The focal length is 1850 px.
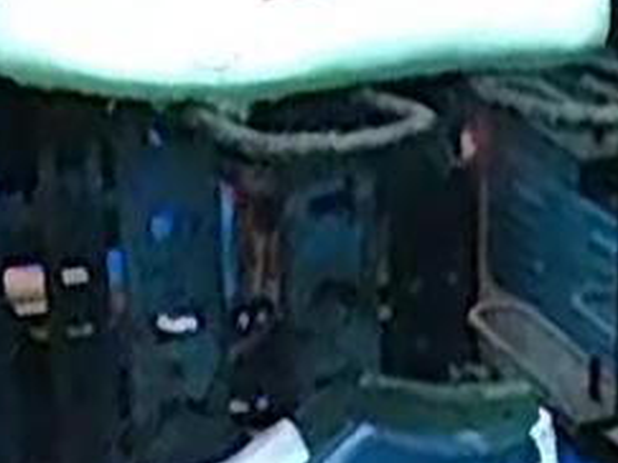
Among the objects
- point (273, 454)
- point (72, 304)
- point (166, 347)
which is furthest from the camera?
point (72, 304)

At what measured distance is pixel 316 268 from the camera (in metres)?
1.016

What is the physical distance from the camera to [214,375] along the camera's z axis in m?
1.024

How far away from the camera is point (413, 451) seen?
851 mm

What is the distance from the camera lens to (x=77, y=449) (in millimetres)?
1628

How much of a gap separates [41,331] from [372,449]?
0.836m

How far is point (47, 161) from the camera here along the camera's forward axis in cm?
156.8

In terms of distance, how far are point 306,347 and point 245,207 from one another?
86mm

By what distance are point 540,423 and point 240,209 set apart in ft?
0.680

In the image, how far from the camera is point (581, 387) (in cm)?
187.3

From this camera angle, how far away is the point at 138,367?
106.3 cm

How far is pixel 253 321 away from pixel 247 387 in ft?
0.123

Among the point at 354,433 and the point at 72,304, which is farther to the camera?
the point at 72,304

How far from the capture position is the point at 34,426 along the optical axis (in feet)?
5.312

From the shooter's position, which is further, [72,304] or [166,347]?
[72,304]

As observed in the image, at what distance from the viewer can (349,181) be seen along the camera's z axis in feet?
3.280

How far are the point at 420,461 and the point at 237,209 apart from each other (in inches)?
8.33

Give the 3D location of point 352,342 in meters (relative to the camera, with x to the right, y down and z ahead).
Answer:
(0.024, 0.061, 1.019)

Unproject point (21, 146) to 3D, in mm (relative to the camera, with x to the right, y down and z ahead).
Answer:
(-243, -72, 1564)

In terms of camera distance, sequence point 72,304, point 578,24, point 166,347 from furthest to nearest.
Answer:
point 72,304
point 166,347
point 578,24

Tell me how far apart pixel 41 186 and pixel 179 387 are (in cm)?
56.4

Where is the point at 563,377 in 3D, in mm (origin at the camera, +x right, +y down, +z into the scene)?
(262, 150, 1899)
